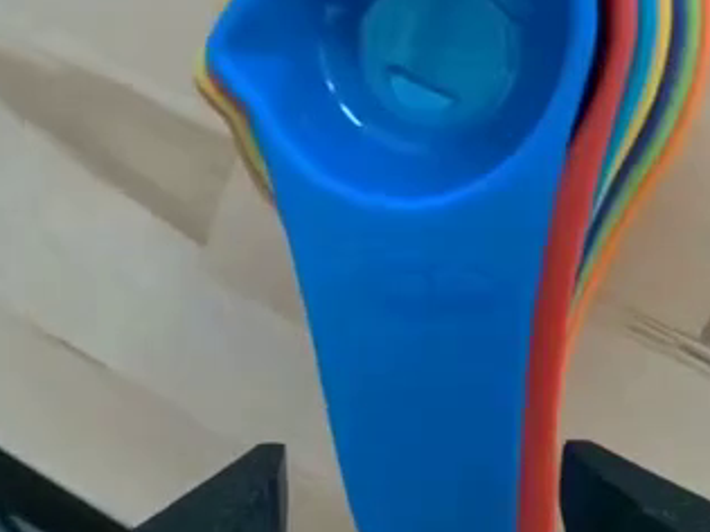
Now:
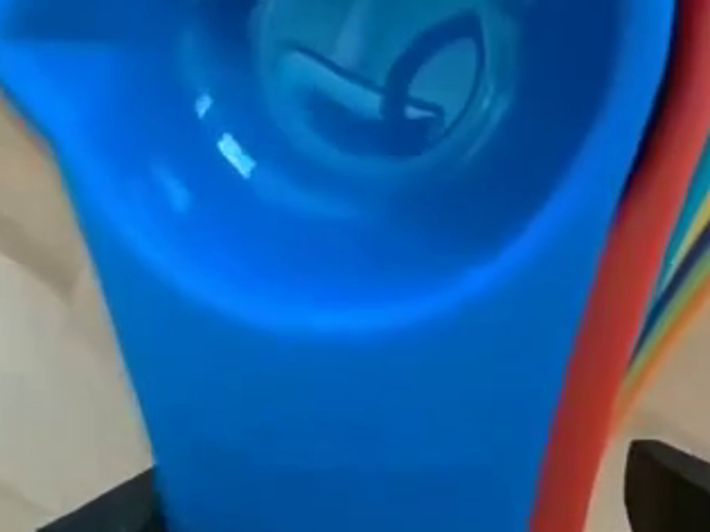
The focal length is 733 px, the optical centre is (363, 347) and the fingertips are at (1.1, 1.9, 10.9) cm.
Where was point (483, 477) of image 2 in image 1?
[507, 306]
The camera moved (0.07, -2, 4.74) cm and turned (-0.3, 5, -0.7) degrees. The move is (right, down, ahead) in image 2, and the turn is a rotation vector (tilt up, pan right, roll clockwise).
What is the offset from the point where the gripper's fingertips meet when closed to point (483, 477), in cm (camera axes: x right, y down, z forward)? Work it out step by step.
Same point in image 1: (507, 306)
Lens distortion: small
With the camera's turn undone = (507, 306) rotated by (0.3, -5, 0.7) degrees = (442, 304)
Disparity in y = 304 - 477 = -173 px
Pixels from centre = 304 - 347 = -43 px
Depth = (focal length · move down - pixels from centre · move ahead) / disparity = (733 · (-2) - (-43) · 4.74) / (-173) = (-1466 - (-203.82)) / (-173) = -1262.18 / (-173) = 7.3 cm
Right of the camera = (x - centre x) · depth / focal length = (483 - 363) · 7.3 / 733 = 1.2 cm
Down from the camera = (y - centre y) · depth / focal length = (477 - 347) · 7.3 / 733 = 1.3 cm
Offset = (right, down, depth) - fingertips = (1.2, 1.3, 7.3) - (1.1, 1.9, 10.9) = (0.1, -0.6, -3.6) cm
Between the fingers? maybe
